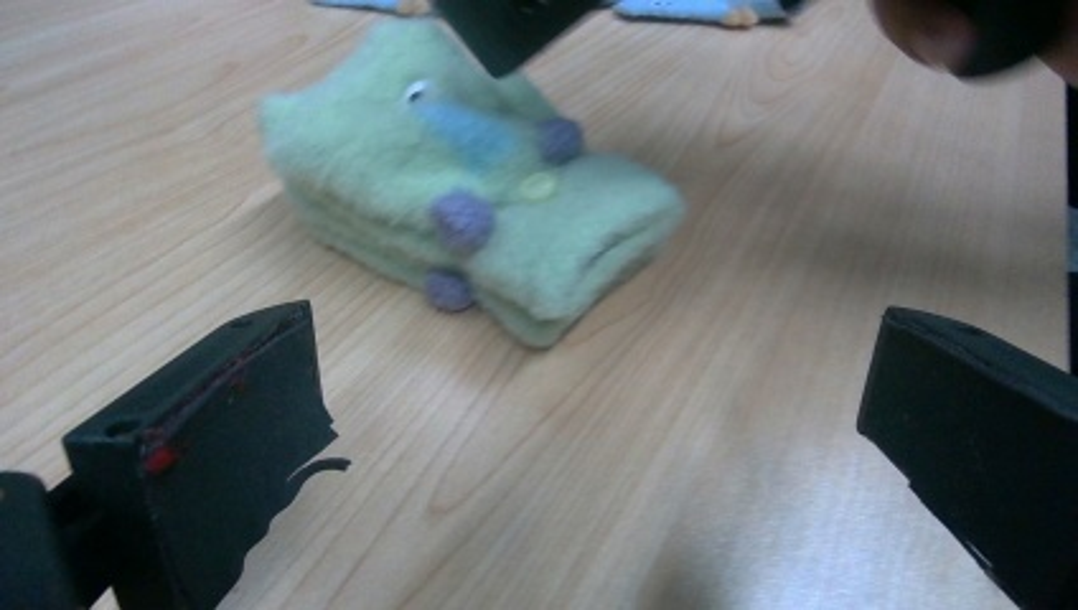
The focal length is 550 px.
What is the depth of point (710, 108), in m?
0.258
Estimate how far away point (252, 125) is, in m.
0.232
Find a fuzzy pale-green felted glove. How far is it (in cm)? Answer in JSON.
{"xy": [446, 184], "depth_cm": 15.4}
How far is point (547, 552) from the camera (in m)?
0.121
